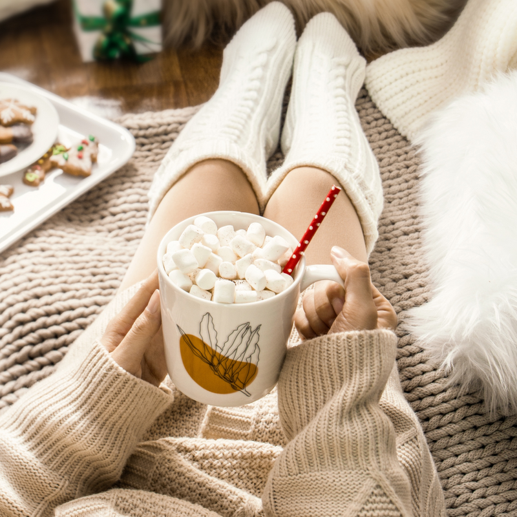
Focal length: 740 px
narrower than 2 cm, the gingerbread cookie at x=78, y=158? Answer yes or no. No.
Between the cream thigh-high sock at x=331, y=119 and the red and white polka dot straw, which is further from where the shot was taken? The cream thigh-high sock.
